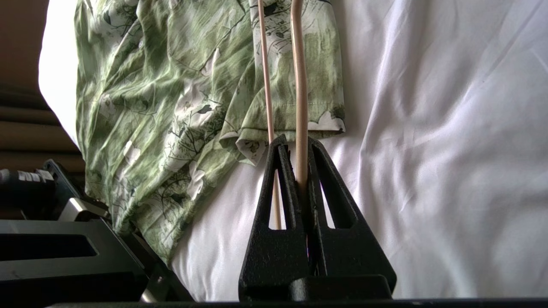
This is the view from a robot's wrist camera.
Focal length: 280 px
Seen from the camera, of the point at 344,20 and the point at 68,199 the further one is the point at 68,199.
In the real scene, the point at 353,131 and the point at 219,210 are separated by 17.8 cm, point to point.
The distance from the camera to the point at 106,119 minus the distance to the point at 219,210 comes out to 13.6 cm.
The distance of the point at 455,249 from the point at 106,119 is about 50.0 cm.
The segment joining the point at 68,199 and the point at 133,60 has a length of 37.8 cm.
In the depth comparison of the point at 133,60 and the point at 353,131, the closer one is the point at 353,131.
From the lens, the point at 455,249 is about 18.8 cm away.
